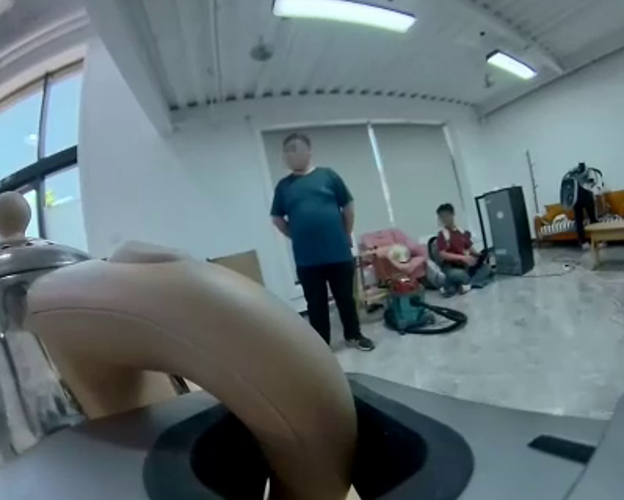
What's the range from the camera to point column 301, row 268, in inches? Roughly 72 in.
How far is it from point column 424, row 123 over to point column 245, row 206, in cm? Just about 344 cm.
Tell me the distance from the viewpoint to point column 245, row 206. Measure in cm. Roughly 289 cm.
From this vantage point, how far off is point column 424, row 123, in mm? 3787 mm.
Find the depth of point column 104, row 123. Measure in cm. The camera is 225 cm from point column 104, row 123.
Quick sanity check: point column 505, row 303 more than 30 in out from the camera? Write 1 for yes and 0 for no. 1
